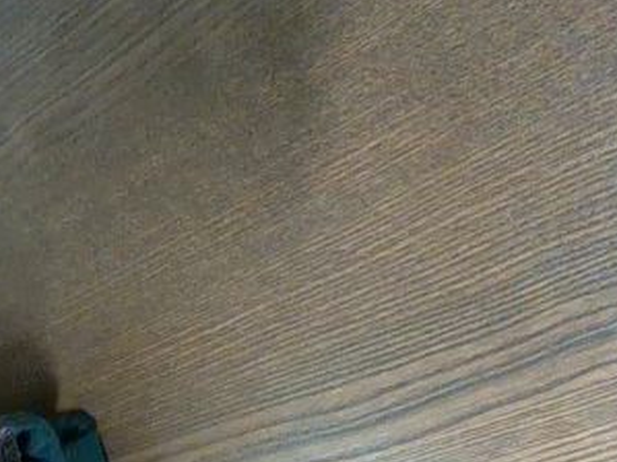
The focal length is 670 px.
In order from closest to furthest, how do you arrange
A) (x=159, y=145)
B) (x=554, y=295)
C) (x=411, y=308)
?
(x=554, y=295)
(x=411, y=308)
(x=159, y=145)

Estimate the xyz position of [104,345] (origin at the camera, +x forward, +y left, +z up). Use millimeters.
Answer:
(301, 90, -51)

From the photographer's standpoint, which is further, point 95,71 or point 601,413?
point 95,71

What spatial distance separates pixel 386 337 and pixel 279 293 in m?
0.045

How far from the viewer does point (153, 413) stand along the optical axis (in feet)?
0.974

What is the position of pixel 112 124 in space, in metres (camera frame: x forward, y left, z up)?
(0.277, 0.080, 0.044)

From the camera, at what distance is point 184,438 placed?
0.293 metres

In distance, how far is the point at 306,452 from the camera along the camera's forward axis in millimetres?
270

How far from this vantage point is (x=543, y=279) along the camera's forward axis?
222 millimetres

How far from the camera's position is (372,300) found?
0.247 metres

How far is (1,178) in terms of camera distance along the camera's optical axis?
0.306 m

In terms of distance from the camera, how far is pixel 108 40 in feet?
0.887

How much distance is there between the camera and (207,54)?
10.01 inches

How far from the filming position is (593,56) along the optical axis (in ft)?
0.667

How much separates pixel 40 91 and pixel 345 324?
0.163m

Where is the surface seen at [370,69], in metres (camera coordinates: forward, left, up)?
(0.231, -0.022, 0.056)

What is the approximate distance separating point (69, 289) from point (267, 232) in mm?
104

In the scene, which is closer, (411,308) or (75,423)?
(411,308)

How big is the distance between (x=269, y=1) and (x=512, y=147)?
10.1cm

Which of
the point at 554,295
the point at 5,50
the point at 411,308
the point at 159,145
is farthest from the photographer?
the point at 5,50

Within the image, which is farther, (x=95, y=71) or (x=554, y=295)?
(x=95, y=71)

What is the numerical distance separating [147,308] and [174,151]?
0.226 ft

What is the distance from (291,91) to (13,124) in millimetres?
134
